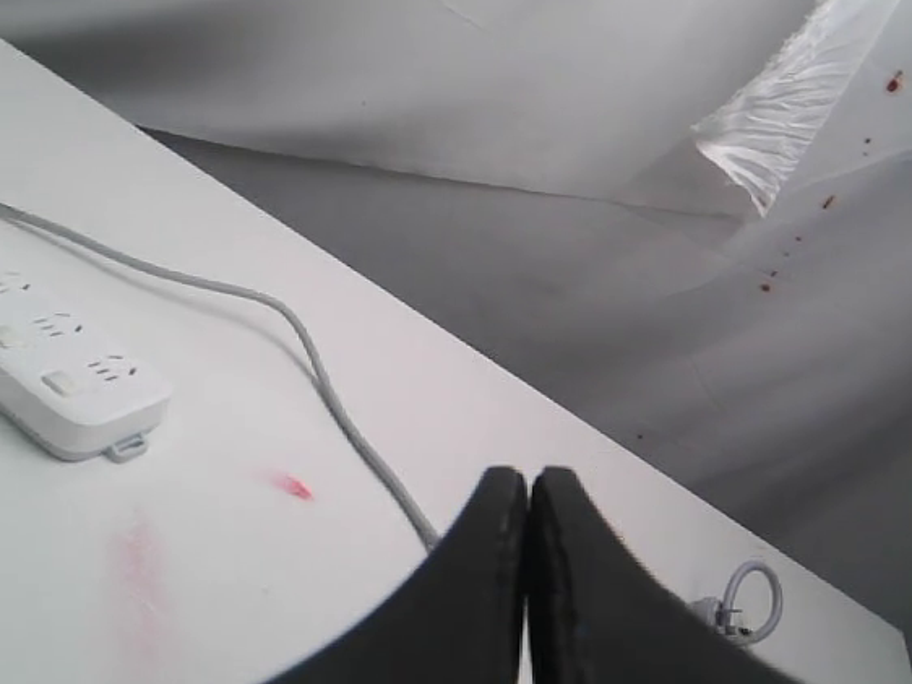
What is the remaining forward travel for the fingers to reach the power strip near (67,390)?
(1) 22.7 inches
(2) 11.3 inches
(2)
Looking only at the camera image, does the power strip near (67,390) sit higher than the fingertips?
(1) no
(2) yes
(2)
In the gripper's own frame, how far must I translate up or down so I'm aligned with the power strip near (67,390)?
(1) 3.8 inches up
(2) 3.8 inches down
(2)
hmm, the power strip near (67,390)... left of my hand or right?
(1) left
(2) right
(1)
